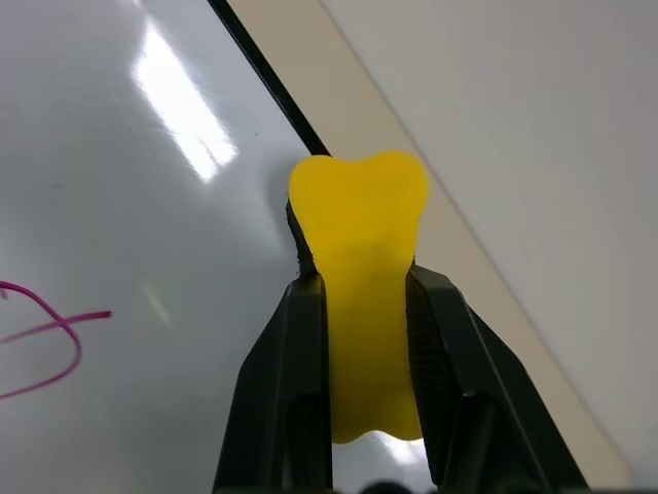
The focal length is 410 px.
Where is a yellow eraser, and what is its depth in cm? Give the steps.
Position in the image: (360, 297)
Edge pixels: (357, 160), (370, 430)
Span in the image = sqrt((370 - 357)^2 + (430 - 160)^2) = 270 px
Real span ≈ 6.5 cm
Distance = focal length * real span / span in the image = 410 * 6.5 / 270 = 9.9 cm
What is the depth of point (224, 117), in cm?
12.6
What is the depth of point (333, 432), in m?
0.088
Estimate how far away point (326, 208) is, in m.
0.099
